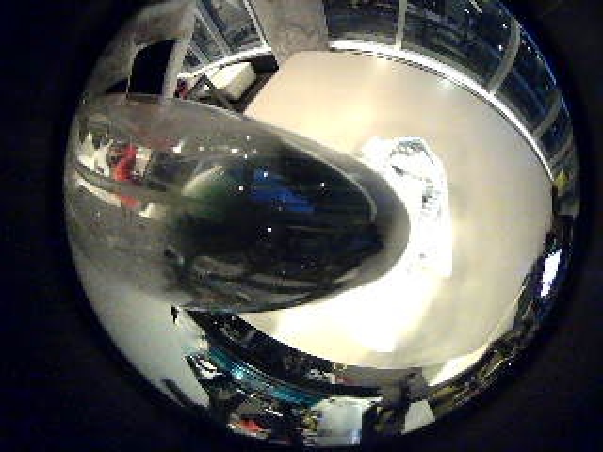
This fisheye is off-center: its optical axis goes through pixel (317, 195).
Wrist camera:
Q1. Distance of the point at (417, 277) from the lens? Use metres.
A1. Depth: 0.222 m.

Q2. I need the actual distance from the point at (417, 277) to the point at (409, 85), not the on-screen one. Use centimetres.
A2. Around 56.0 cm.

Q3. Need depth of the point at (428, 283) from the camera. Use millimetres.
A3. It's about 213 mm away.

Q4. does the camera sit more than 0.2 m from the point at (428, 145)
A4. yep

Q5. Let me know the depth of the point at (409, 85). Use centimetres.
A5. About 35.8 cm from the camera.

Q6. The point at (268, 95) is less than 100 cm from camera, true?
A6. yep

